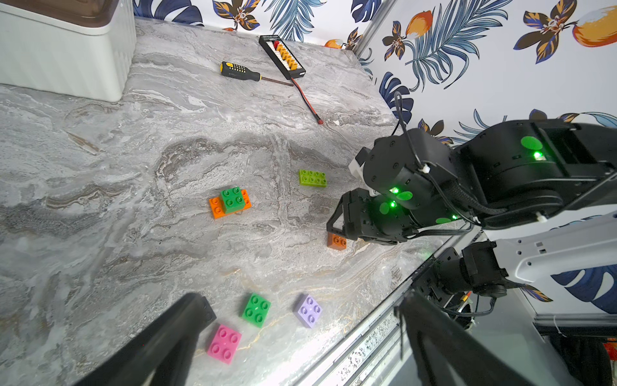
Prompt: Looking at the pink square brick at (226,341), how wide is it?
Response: 3.2 cm

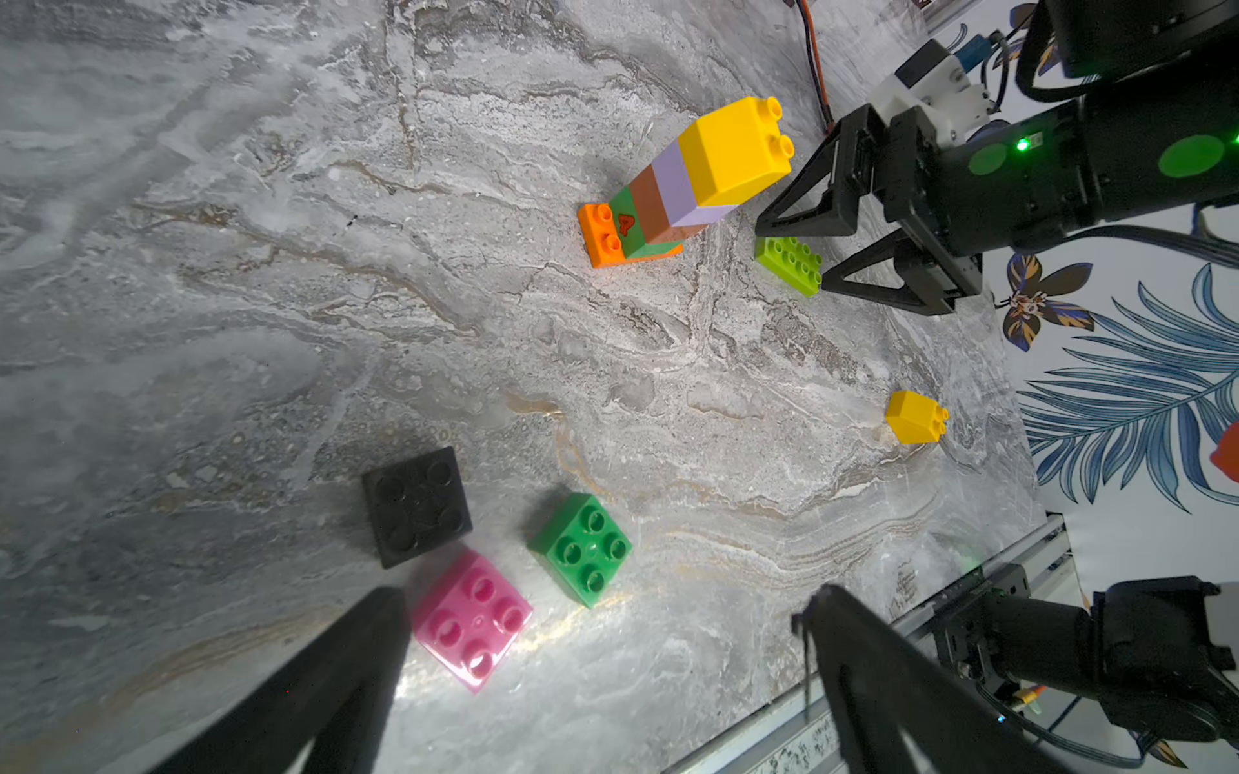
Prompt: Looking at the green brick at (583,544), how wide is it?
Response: 3.7 cm

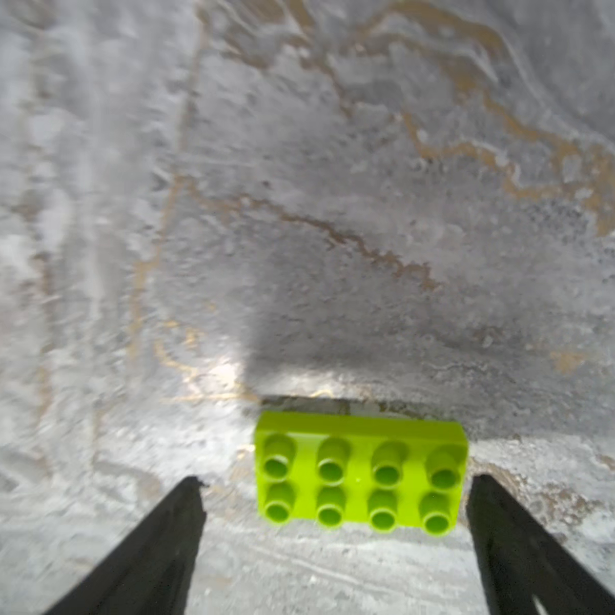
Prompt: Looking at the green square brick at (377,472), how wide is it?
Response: 3.2 cm

